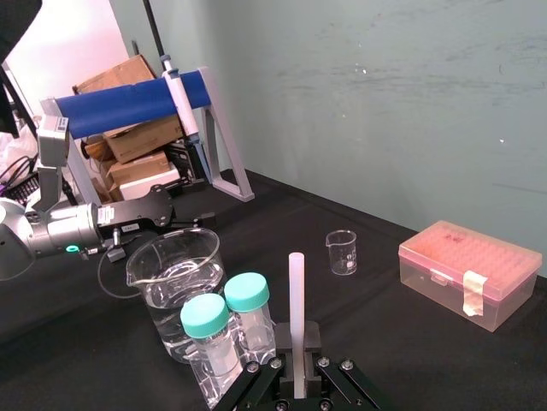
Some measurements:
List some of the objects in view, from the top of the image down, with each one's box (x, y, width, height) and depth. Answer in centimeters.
1. cardboard box: [73, 55, 83, 82], 166.4 cm
2. cardboard box: [106, 116, 77, 48], 180.1 cm
3. cardboard box: [108, 152, 61, 34], 176.3 cm
4. pink pipette tip box: [399, 221, 143, 110], 31.8 cm
5. small glass beaker: [126, 228, 100, 135], 37.2 cm
6. small glass beaker: [326, 229, 31, 47], 42.7 cm

